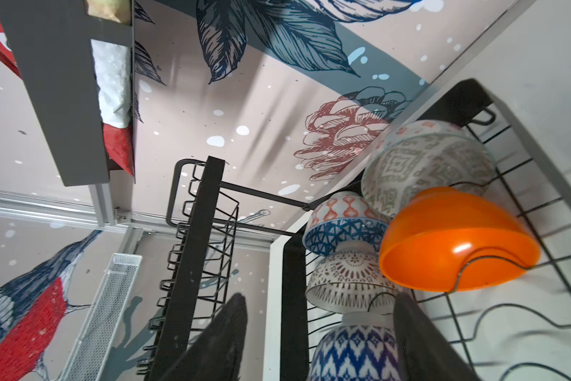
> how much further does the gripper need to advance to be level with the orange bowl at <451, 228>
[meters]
0.061
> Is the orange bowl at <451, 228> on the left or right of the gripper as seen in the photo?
right
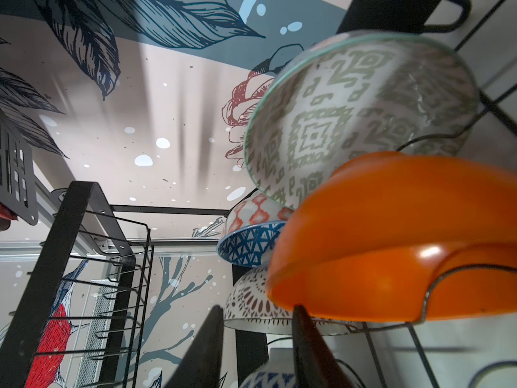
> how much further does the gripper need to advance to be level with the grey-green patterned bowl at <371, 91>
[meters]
0.090
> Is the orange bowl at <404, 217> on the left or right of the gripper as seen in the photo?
right
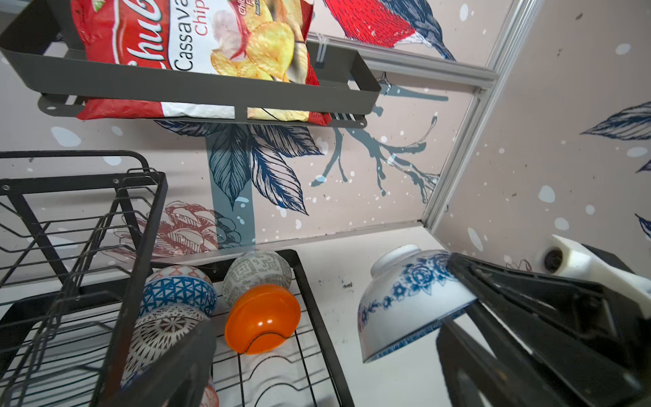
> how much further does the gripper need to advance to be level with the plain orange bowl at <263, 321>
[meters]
0.185
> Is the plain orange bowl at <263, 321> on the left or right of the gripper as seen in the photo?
left
